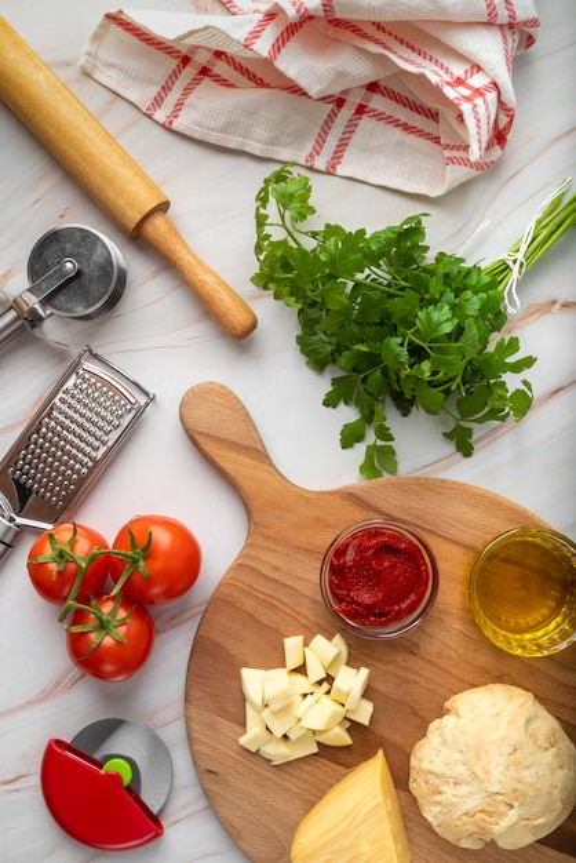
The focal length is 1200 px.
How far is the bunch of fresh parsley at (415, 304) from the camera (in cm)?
79.1
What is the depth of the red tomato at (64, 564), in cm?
80.7
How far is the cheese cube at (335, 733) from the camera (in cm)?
79.9
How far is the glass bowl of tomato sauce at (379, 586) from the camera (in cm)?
78.5
